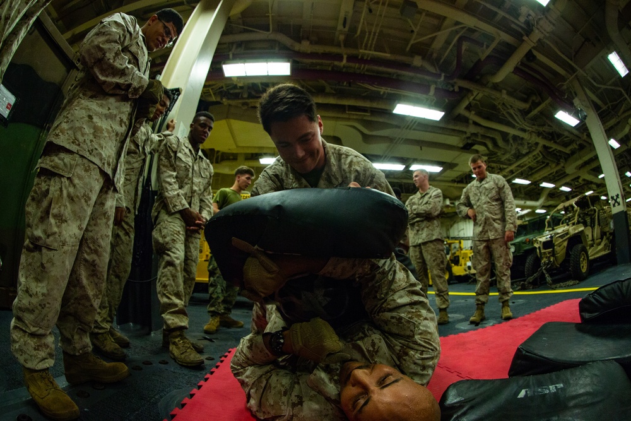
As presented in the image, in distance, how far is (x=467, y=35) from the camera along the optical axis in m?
5.52

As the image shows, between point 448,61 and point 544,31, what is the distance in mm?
1702

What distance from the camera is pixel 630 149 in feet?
32.0

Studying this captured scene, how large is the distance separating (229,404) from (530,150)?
1149 centimetres

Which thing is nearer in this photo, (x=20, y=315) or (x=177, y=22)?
(x=20, y=315)

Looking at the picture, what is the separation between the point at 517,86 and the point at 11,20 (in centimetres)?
888

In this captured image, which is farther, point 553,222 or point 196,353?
point 553,222

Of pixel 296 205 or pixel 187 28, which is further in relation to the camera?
pixel 187 28

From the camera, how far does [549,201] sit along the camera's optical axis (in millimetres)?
15664

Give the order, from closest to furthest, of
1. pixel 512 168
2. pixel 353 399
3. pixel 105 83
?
pixel 353 399, pixel 105 83, pixel 512 168

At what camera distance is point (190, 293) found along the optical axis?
2.53 meters

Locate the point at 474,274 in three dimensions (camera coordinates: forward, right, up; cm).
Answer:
(917, 507, -206)

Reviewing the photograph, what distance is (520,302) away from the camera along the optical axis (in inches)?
159

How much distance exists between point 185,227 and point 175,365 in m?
1.00

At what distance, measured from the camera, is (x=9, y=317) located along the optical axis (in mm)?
2070

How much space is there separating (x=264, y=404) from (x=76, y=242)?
40.5 inches

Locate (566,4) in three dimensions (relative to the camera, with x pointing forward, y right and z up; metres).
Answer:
(5.10, 4.46, 3.65)

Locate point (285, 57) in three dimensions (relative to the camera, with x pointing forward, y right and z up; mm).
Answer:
(5586, -583, 2970)

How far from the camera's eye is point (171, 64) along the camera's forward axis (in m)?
3.46

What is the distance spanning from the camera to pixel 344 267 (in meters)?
1.00

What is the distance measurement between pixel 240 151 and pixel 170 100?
21.1ft

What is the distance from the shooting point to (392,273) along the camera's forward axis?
3.74 ft

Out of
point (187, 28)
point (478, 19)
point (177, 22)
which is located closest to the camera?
point (177, 22)
